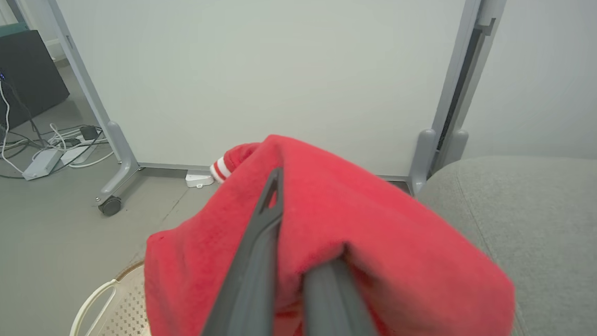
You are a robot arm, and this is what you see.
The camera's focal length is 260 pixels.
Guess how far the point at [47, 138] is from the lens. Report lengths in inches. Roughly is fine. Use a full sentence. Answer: Measured from the camera, the point at [47, 138] is 47in away.
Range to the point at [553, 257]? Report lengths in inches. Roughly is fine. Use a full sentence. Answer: The camera sees the point at [553, 257] at a depth of 10in.
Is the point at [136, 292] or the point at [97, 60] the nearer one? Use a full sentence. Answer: Weighing the point at [136, 292] against the point at [97, 60] for camera distance, the nearer is the point at [136, 292].
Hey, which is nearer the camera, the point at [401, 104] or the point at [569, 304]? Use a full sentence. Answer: Weighing the point at [401, 104] against the point at [569, 304] for camera distance, the nearer is the point at [569, 304].
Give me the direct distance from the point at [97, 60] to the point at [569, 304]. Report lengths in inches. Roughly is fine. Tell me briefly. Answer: Straight-line distance, the point at [97, 60] to the point at [569, 304]: 39in.
